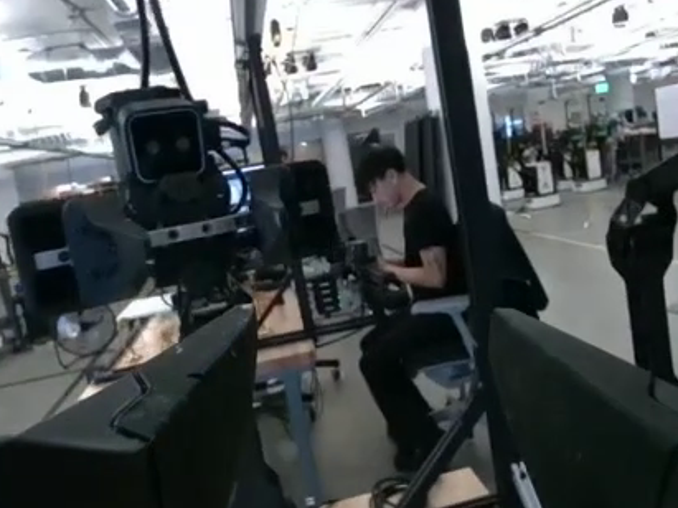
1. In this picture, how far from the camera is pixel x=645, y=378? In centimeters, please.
Approx. 7.6 cm
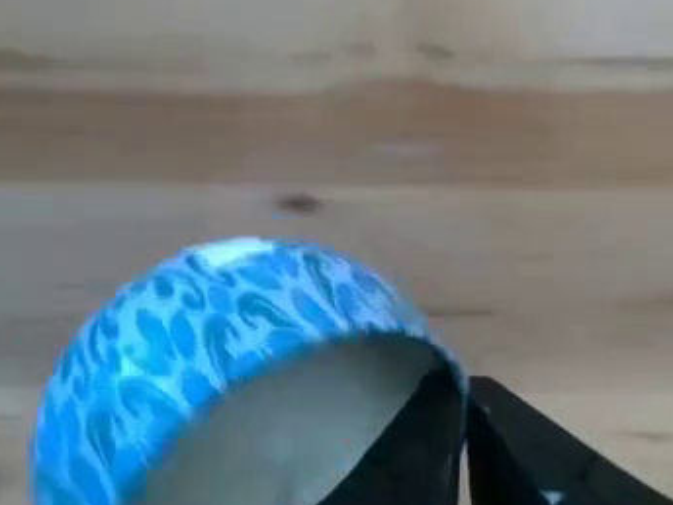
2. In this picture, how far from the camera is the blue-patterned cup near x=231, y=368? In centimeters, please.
Approx. 9.1 cm
